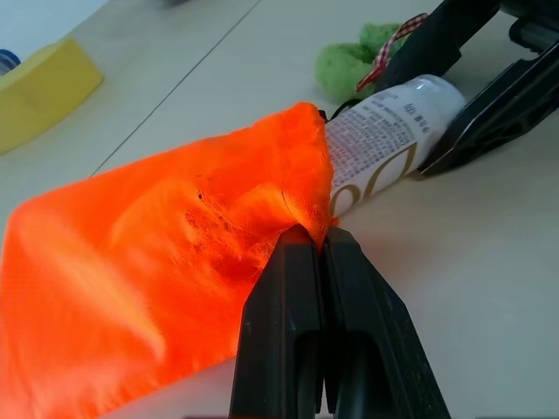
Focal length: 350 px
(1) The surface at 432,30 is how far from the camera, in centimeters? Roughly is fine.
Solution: About 16 cm
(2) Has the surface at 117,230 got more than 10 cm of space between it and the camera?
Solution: Yes
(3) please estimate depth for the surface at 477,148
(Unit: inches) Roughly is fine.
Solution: About 6 in
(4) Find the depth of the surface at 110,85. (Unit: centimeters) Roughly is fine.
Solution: About 37 cm
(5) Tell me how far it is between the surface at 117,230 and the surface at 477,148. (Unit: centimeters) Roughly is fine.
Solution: About 16 cm
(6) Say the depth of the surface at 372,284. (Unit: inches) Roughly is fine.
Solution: About 3 in
